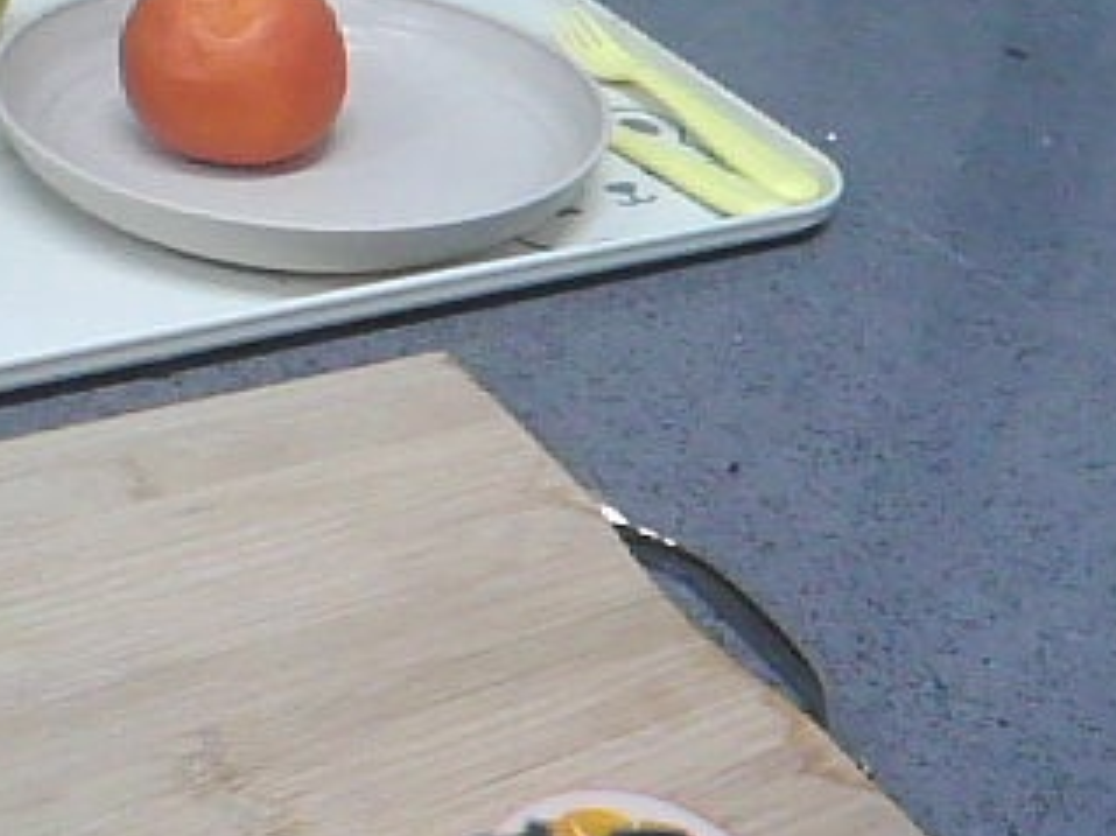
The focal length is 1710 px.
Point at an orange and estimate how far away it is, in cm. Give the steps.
Location: (236, 50)
Edges: (120, 64), (344, 64)
Apparent span = 344 − 120 = 224 px
Real span ≈ 6.9 cm
Distance = focal length × real span / apparent span = 1710 × 6.9 / 224 = 52.7 cm
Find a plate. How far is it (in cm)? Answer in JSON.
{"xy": [470, 134], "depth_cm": 61.5}
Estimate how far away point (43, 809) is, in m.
0.321
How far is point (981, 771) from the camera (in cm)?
38.5
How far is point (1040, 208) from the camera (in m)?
0.633
